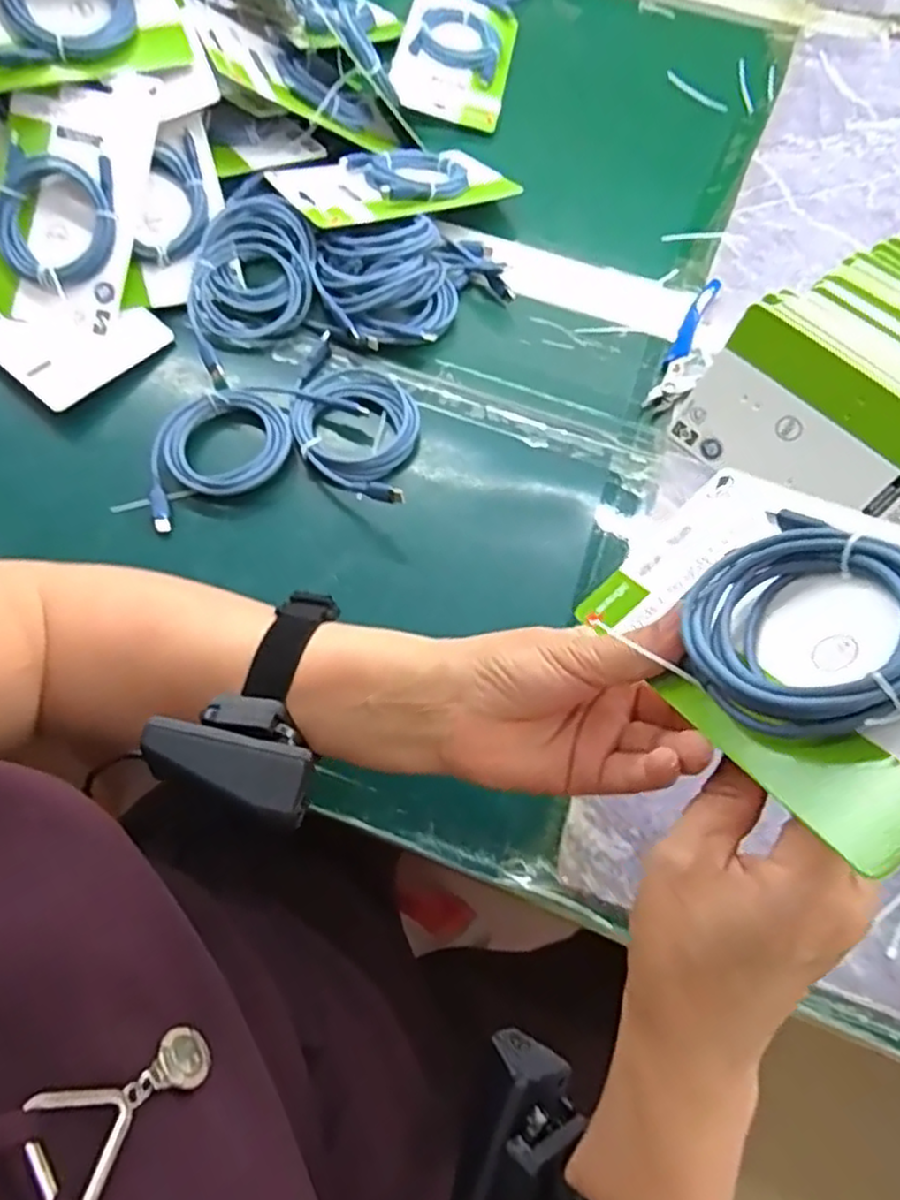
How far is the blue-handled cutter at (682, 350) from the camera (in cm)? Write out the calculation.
Edge pixels: (719, 279), (654, 413)
True span parallel to the image plane ≈ 10.9 cm
Span in the image = √((719 − 654)² + (413 − 279)²) = 149 px
Focal length ≈ 710 px
Distance from the camera = focal length × true span / span in the image = 710 × 10.9 / 149 = 51.9 cm
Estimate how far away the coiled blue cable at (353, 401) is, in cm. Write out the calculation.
Edge pixels: (294, 392), (411, 458)
True span parallel to the image plane ≈ 8.9 cm
Span in the image = √((411 − 294)² + (458 − 392)²) = 134 px
Distance from the camera = focal length × true span / span in the image = 710 × 8.9 / 134 = 47.2 cm
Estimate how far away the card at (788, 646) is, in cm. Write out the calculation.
Edge pixels: (601, 583), (899, 866)
True span parallel to the image plane ≈ 14.9 cm
Span in the image = √((899 − 601)² + (866 − 583)²) = 411 px
Distance from the camera = focal length × true span / span in the image = 710 × 14.9 / 411 = 25.7 cm
